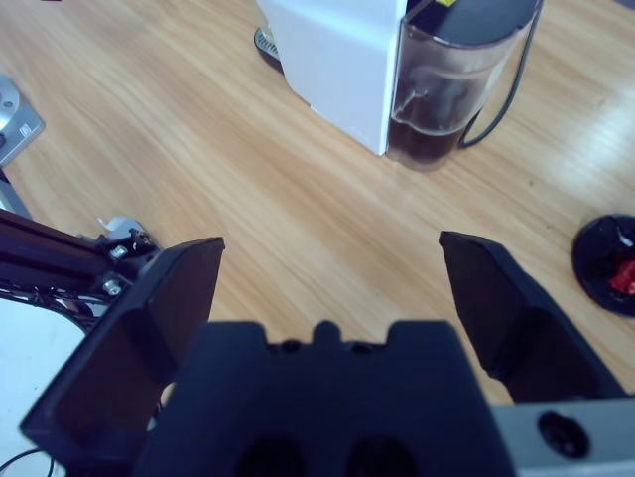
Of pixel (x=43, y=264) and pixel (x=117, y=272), pixel (x=43, y=264) is higher.
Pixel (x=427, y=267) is 0 mm above the work surface.
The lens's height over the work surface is 333 mm.
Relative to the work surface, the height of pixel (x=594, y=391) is 262 mm.
